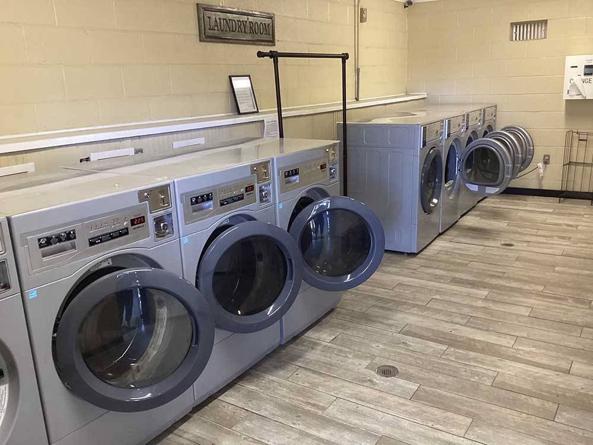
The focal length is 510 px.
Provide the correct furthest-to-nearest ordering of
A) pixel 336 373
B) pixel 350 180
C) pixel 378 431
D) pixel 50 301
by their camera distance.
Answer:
pixel 350 180 → pixel 336 373 → pixel 378 431 → pixel 50 301

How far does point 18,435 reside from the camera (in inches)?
64.4

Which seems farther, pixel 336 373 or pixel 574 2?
pixel 574 2

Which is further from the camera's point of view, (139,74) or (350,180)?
(350,180)

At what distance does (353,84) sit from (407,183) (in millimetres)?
1594

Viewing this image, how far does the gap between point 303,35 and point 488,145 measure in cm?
198

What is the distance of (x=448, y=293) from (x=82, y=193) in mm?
2530

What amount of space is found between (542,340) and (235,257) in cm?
179

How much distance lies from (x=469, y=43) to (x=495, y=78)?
1.72ft

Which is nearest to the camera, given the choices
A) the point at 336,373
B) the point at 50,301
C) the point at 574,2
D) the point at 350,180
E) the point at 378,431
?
the point at 50,301

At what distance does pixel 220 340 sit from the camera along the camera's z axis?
2.38 meters

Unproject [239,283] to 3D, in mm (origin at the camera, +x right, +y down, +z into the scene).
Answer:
(-272, 292, 2430)

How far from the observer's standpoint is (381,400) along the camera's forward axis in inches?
93.7

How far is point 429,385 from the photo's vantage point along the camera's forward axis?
2.47 metres

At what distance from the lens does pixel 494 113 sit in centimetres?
597

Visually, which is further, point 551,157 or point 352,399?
point 551,157

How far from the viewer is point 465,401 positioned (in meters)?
2.35

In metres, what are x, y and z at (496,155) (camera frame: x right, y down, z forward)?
(1.89, -0.64, 4.83)

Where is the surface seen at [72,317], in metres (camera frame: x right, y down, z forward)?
(-0.73, 0.31, 1.66)

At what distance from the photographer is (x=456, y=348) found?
2.80 metres

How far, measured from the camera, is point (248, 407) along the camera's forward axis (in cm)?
236

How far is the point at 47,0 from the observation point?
2.56 meters

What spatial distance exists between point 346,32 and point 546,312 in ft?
10.4
